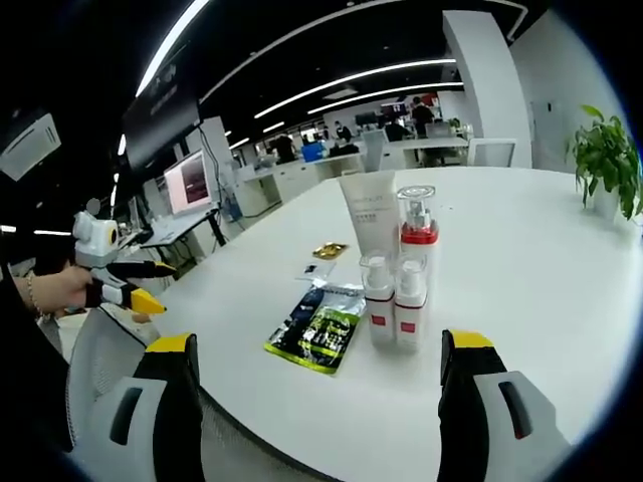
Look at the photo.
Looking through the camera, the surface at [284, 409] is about 18 centimeters away.
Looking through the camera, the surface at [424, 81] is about 365 centimeters away.
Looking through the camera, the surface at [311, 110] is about 492 centimeters away.
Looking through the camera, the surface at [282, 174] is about 296 centimeters away.
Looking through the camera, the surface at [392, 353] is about 21 centimeters away.
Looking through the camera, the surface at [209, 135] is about 378 centimeters away.
